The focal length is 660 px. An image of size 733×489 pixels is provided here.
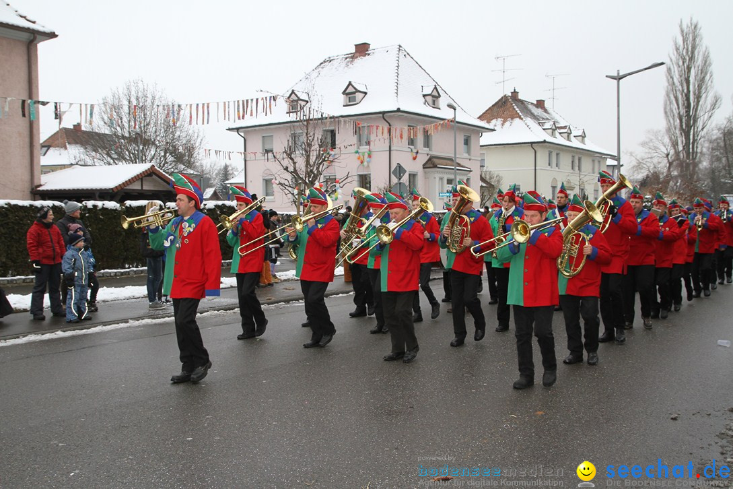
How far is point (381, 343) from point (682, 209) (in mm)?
7635

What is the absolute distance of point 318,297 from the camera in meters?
8.27

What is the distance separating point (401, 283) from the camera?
7297 mm

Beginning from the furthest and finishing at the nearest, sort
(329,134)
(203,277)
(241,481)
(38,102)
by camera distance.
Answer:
(329,134) → (38,102) → (203,277) → (241,481)

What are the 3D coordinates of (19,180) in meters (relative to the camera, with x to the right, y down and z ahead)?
(-11.98, -2.22, 22.81)

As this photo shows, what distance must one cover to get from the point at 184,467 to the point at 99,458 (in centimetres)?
65

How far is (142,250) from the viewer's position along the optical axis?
11312 millimetres

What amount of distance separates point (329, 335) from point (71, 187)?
17555 mm

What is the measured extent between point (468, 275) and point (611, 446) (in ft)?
12.7

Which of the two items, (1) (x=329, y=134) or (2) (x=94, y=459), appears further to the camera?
(1) (x=329, y=134)

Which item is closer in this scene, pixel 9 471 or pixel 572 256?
pixel 9 471

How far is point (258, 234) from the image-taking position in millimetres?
8766

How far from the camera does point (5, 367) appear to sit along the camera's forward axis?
7164 mm

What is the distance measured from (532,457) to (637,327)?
594 cm

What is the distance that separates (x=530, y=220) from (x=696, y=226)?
310 inches

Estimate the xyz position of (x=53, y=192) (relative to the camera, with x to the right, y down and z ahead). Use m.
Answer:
(-11.04, -1.84, 23.33)

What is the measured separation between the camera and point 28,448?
15.5ft

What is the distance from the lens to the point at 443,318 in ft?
34.9

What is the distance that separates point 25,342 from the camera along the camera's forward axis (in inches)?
338

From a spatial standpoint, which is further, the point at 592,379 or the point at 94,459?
the point at 592,379

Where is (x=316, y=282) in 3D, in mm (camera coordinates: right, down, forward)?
(-637, 480, 8344)

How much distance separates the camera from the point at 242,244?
8.84m

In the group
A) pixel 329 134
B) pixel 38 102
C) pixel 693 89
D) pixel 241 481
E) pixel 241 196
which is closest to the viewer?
pixel 241 481
